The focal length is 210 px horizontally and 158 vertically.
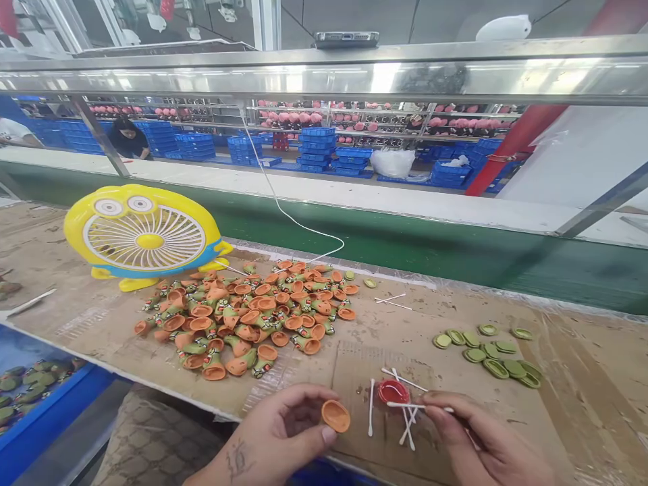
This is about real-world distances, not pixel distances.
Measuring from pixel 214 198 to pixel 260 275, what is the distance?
643 mm

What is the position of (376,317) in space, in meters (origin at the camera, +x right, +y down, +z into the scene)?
(0.102, 0.199, 0.434)

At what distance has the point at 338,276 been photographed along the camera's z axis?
50.7 cm

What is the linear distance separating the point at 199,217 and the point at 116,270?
0.231 metres

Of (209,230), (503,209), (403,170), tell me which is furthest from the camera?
(403,170)

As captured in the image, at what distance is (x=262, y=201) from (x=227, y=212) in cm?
17.2

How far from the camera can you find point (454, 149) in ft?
17.586

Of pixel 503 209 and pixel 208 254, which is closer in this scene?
pixel 208 254

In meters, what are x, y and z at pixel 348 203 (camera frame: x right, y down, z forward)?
(0.101, -0.232, 0.953)

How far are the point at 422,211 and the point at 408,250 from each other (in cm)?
35.9

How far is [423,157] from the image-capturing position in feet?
16.097

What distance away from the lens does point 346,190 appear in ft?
3.657

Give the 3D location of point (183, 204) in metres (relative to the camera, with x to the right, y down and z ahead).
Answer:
(-0.263, -0.095, 0.369)

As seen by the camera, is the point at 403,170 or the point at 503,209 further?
the point at 403,170

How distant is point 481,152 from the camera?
3.523 metres

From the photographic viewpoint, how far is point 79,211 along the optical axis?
1.009ft

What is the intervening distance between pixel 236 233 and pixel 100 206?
36.6 cm

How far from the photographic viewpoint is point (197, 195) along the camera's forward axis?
920mm

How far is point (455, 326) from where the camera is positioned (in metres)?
0.436

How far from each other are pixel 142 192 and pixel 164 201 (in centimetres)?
3.5

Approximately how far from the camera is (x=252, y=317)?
345 millimetres

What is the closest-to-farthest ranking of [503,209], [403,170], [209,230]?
[209,230] → [503,209] → [403,170]
